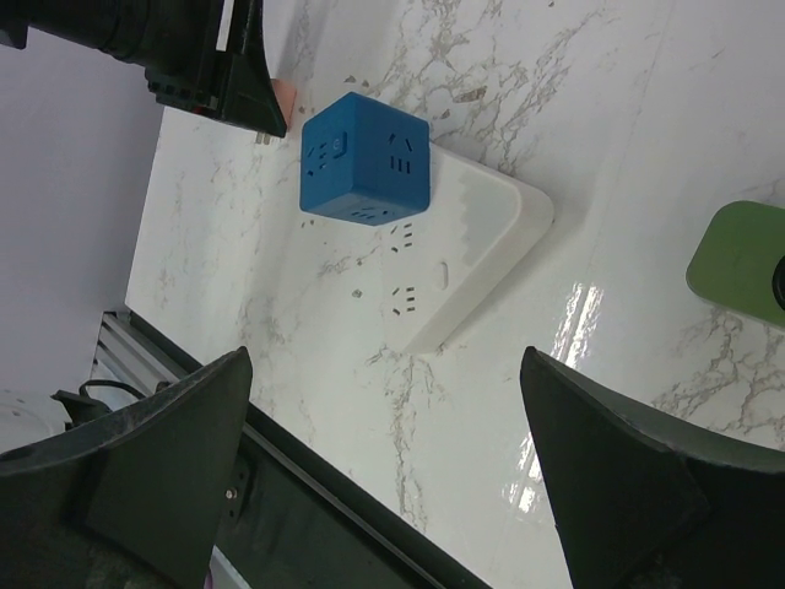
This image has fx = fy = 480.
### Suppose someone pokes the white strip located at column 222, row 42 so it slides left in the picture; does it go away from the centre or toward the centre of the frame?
Away from the centre.

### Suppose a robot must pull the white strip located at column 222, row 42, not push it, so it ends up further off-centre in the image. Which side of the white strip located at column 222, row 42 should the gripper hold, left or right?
Left.

